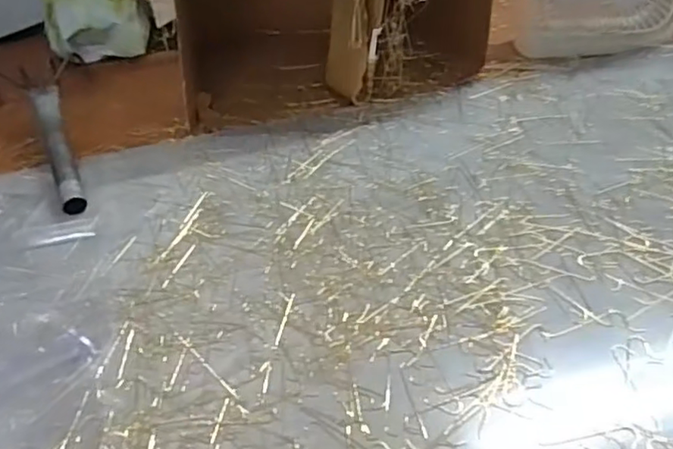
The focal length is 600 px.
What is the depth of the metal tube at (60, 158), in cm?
65.2
